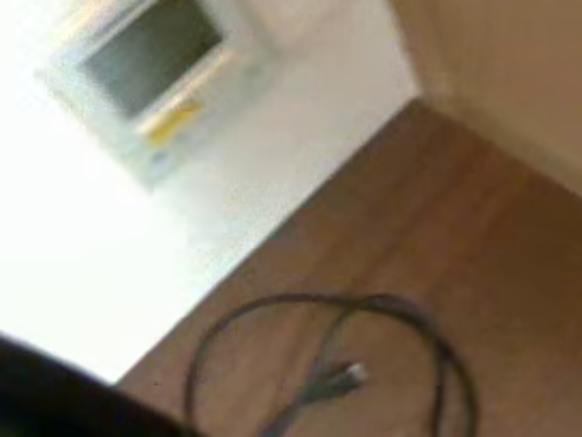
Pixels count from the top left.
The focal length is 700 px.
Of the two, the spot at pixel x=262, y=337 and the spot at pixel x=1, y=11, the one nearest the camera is the spot at pixel x=1, y=11.
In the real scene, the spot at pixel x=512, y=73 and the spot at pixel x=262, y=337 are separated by 28.8 cm, point to point.
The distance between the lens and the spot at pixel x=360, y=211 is 60.4 cm.
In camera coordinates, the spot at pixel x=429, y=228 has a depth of 56.9 cm.
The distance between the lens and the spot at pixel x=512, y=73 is 51.7 cm.
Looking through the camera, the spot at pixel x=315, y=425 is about 51.5 cm away.
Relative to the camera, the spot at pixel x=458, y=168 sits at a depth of 59.0 cm.
